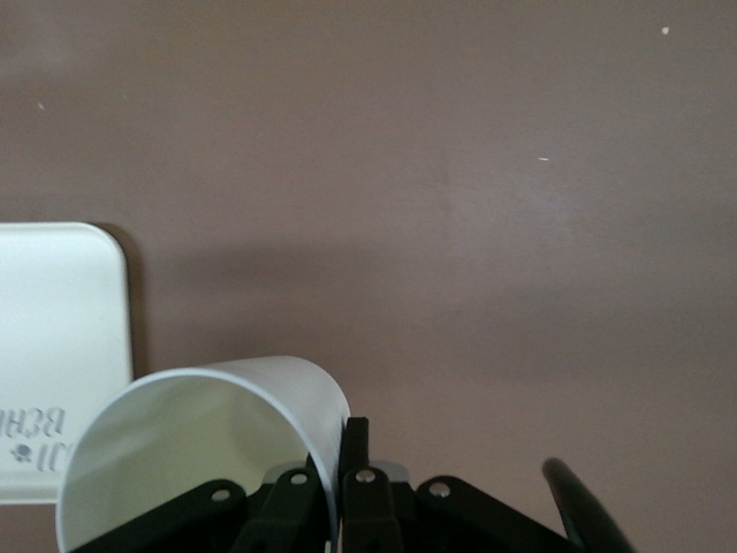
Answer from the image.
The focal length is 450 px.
depth of point 32,66
Answer in a sentence.
Answer: Point 32,66 appears at a camera distance of 33.2 cm.
How far away from the viewer does point 356,442 sit? Answer in a sentence.
Answer: Point 356,442 appears at a camera distance of 14.0 cm.
What's the z-distance of point 317,292 from the camera? Answer in a sentence.
Answer: Point 317,292 lies at roughly 34.5 cm from the camera.
What's the range from the camera to point 571,467? Answer in a sentence.
Answer: Point 571,467 is at a depth of 35.5 cm.
What depth does the camera see point 24,244 at? Answer in a sentence.
Answer: In camera coordinates, point 24,244 has a depth of 34.0 cm.
